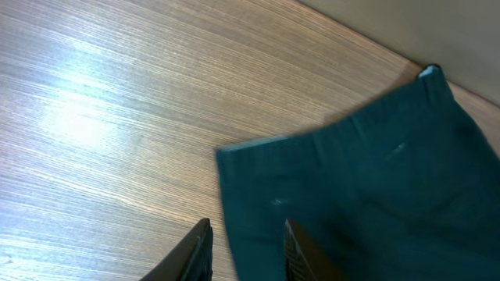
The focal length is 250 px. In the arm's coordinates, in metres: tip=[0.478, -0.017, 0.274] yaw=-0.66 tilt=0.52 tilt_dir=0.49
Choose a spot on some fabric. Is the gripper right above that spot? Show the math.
Fabric: at (384, 180)
Going straight down, the gripper lands at: (205, 166)
Gap right in the image ~ 0.308 m
Gap up in the image ~ -0.028 m
Image right, in the arm's axes = (cos(yaw), sin(yaw)) = (cos(-0.66), sin(-0.66)) = (0.790, -0.613)
Image up, in the arm's axes = (-sin(yaw), cos(yaw)) = (0.613, 0.790)
Move = gap right * image right + gap up * image up = 0.308 * (0.790, -0.613) + (-0.028) * (0.613, 0.790) = (0.226, -0.211) m
Target = tip + move = (0.478, -0.017) + (0.226, -0.211) = (0.704, -0.228) m
Distance to move = sqrt(0.226**2 + (-0.211)**2) = 0.309 m
Lined up (within 0.02 m)? 0.309 >= 0.02, so no
